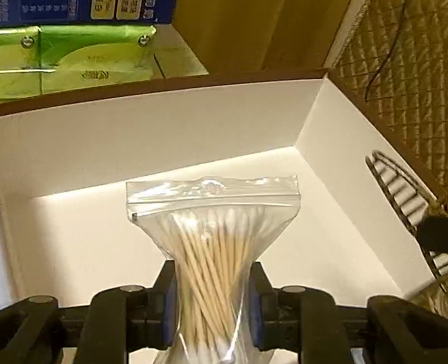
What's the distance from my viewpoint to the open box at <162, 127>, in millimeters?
That's 373 millimetres.
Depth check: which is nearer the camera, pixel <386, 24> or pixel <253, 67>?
Pixel <386, 24> is nearer the lens.
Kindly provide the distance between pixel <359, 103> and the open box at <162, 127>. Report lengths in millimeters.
About 198 millimetres.
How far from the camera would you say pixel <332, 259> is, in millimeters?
399 millimetres or so.
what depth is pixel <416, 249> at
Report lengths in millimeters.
Close to 366 millimetres.
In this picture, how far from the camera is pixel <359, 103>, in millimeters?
I'd estimate 403 millimetres.
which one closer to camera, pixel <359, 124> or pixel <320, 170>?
I'd say pixel <359, 124>.
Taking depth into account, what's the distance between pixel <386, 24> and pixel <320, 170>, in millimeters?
446 millimetres
